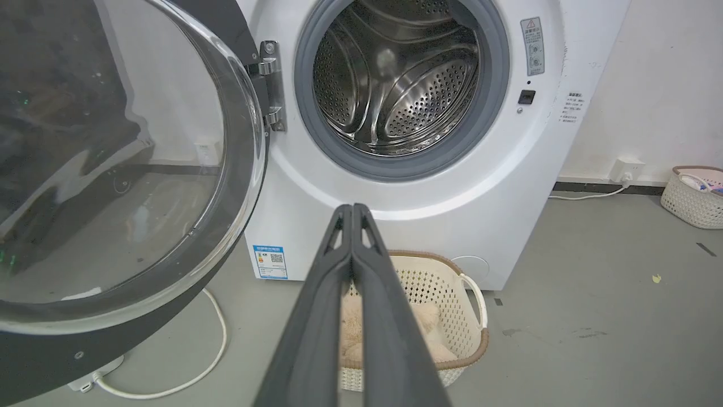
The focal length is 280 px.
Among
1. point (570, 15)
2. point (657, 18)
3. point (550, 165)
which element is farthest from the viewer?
point (657, 18)

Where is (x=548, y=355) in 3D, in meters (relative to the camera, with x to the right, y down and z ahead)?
(0.403, 0.341, 0.574)

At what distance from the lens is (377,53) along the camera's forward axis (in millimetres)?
744

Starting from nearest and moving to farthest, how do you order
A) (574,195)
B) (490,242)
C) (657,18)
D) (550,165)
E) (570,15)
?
(570,15)
(550,165)
(490,242)
(657,18)
(574,195)

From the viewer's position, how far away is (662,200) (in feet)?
3.48

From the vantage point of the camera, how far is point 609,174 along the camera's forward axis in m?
1.10

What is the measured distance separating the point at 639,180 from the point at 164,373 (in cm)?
170.6

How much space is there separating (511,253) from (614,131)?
831 millimetres

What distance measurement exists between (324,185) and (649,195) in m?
1.42

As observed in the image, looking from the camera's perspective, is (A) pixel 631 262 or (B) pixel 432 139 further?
(A) pixel 631 262

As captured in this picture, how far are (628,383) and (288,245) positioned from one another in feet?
2.49

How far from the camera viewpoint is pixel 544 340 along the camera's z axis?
60.1cm

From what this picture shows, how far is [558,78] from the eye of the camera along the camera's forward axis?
41.5 cm

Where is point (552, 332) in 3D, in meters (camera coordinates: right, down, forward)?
(0.443, 0.314, 0.620)

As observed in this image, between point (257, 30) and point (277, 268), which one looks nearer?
point (257, 30)

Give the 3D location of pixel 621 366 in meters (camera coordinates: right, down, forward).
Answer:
(0.555, 0.362, 0.550)

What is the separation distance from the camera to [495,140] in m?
0.48

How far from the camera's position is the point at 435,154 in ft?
1.68

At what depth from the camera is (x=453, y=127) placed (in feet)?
1.68

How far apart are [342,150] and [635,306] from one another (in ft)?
2.76

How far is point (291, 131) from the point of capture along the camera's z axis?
1.612ft

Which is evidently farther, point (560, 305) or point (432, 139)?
point (560, 305)

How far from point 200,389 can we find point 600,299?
94.5cm
